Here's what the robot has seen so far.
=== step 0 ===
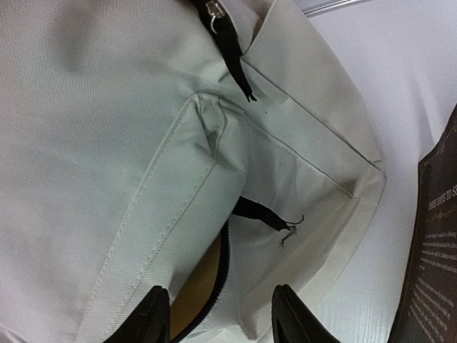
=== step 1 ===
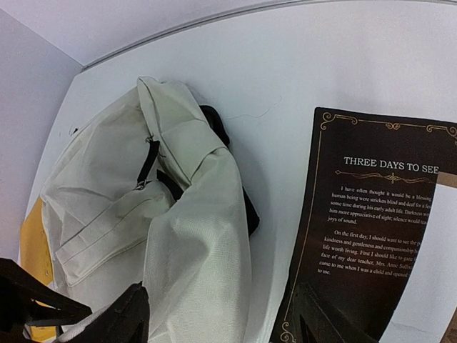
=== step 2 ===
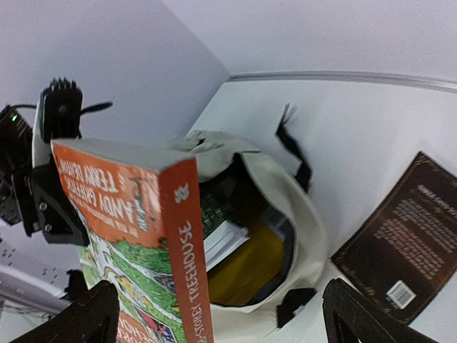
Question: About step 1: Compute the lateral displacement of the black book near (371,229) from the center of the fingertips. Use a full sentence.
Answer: Laterally, the black book near (371,229) lies away from the gripper tips by 11.3 cm to the right.

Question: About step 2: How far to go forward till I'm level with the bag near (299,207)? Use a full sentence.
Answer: The approach-axis offset between the TCP and the bag near (299,207) is 20.2 cm.

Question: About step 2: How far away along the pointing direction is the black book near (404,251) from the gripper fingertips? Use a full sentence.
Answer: The axial distance from the jaws to the black book near (404,251) is 11.1 cm.

